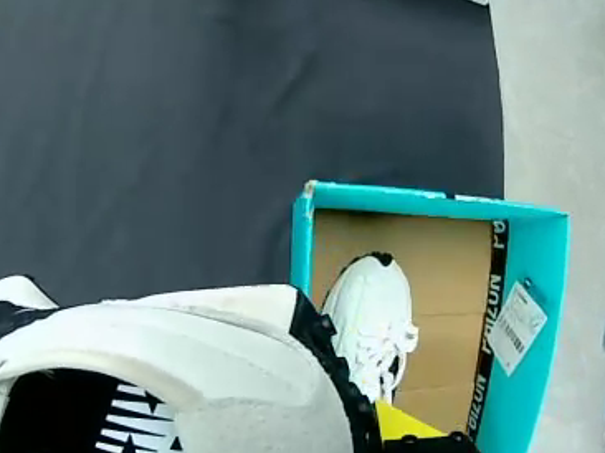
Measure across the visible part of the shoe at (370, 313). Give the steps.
Physical size: about 15.0 cm
Endpoints: (354, 261), (394, 388)
Size in pixels = sqrt((394 - 354)^2 + (388 - 261)^2) = 133 px
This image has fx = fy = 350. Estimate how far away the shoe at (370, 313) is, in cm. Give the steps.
Distance = focal length * physical size / size in pixels = 350 * 15.0 / 133 = 39.5 cm
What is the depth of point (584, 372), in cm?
162.8
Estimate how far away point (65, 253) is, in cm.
34.8
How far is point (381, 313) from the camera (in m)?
0.377
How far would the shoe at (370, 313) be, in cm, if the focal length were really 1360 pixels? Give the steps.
Distance = focal length * physical size / size in pixels = 1360 * 15.0 / 133 = 153.4 cm
